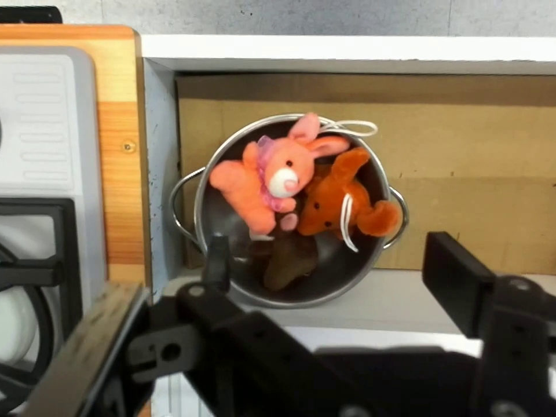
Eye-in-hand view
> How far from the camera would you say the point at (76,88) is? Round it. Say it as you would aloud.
Twenty centimetres
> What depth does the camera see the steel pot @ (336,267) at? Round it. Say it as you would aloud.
Twenty-eight centimetres
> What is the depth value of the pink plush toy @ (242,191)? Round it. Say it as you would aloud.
Twenty-six centimetres
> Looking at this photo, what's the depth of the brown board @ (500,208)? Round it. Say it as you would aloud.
Thirty-two centimetres
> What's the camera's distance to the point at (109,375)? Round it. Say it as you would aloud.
Eight centimetres
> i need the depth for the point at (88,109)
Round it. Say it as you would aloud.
Twenty-one centimetres
